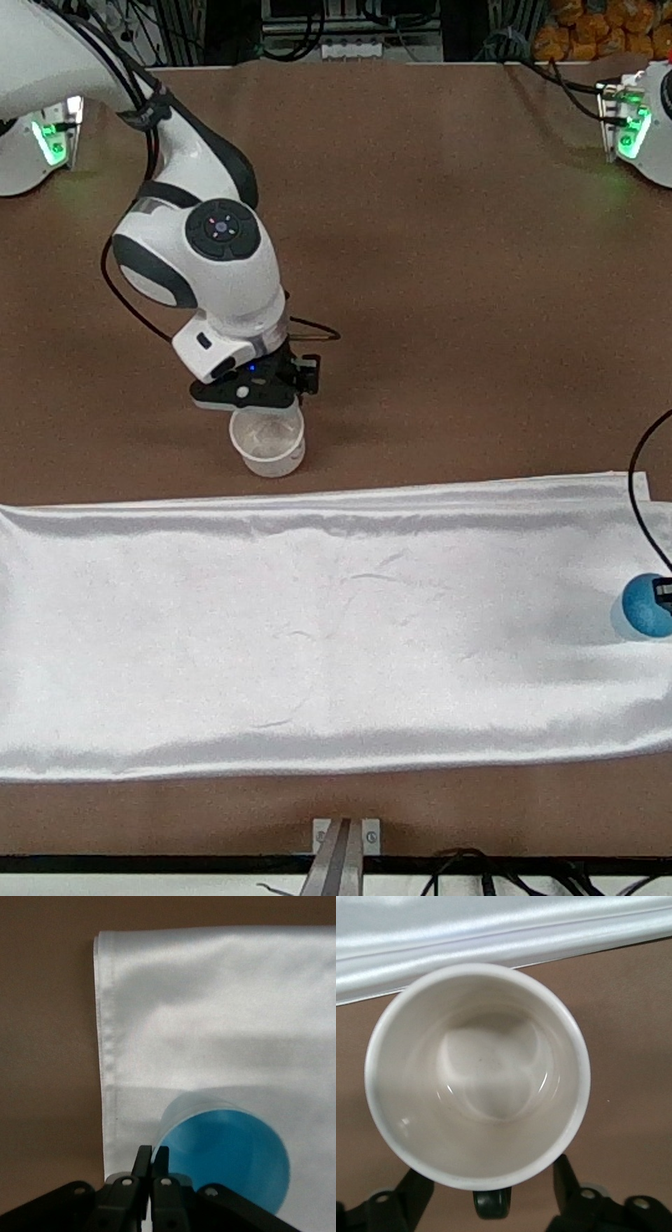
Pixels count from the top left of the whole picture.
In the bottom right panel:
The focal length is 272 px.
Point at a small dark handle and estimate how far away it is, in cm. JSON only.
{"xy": [494, 1202], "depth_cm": 13.6}
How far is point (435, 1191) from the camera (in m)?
0.209
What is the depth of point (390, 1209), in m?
0.102
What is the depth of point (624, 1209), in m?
0.105
